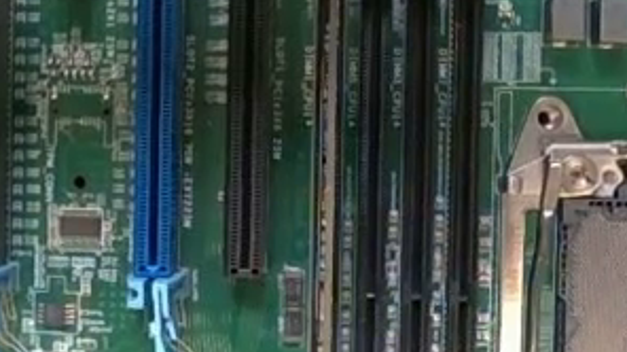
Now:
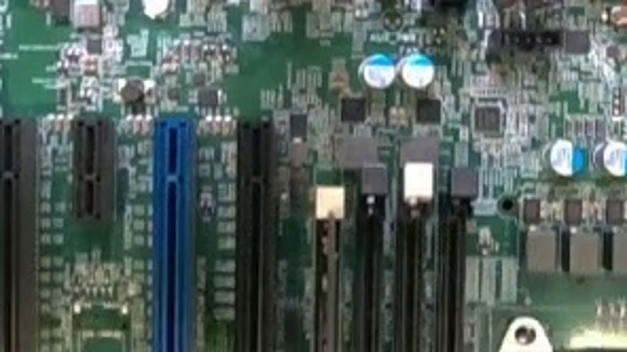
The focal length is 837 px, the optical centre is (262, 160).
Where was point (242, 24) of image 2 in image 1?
out of view
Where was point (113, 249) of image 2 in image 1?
[94, 27]
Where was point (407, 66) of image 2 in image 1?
out of view
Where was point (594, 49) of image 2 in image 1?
out of view
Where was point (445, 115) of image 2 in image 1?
out of view
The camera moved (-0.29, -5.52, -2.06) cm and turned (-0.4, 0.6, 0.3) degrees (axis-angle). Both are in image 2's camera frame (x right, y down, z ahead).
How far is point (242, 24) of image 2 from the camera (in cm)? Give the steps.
Same point in image 1: out of view, so can't triangulate
Estimated depth: about 21.2 cm
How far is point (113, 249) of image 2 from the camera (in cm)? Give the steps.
Same point in image 1: (94, 27)
Lens distortion: small
Without the rotation = (94, 27) rotated by (0.4, -0.6, -0.3) degrees = (84, 22)
Disparity in y = 22 - 249 = -227 px
Pixels from centre = 22 - 160 = -138 px
Depth = (focal length * move down - pixels from centre * move ahead) / disparity = (837 * (-5.52) - (-138) * (-2.06)) / (-227) = (-4620.24 - 284.28) / (-227) = -4904.52 / (-227) = 21.6 cm
